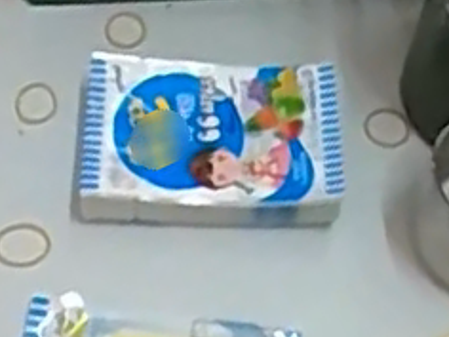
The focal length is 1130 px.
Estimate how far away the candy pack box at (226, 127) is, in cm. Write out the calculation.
Endpoints: (77, 135), (342, 151)
Real span ≈ 11.0 cm
Apparent span = √((342 - 77)² + (151 - 135)²) = 265 px
Depth = focal length × real span / apparent span = 1130 × 11.0 / 265 = 46.9 cm
